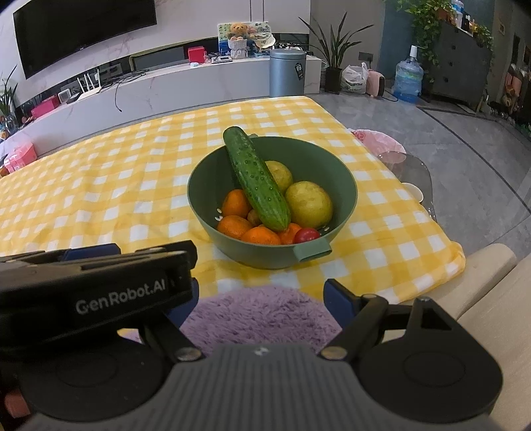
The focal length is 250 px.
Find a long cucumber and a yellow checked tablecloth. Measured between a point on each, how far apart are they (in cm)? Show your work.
Long cucumber: at (256, 179), depth ≈ 27.8 cm
Yellow checked tablecloth: at (116, 186), depth ≈ 41.0 cm
Difference across the image ≈ 26.8 cm
Depth difference = 41.0 - 27.8 = 13.2 cm
Straight-line distance = sqrt(difference across the image^2 + depth difference^2) = sqrt(26.8^2 + 13.2^2) = 29.9 cm
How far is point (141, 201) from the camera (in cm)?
37.5
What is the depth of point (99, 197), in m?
0.394
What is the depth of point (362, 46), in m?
1.729
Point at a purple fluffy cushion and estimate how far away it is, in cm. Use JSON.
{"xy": [262, 315], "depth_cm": 16.5}
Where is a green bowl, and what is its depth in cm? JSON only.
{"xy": [339, 172], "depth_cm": 30.8}
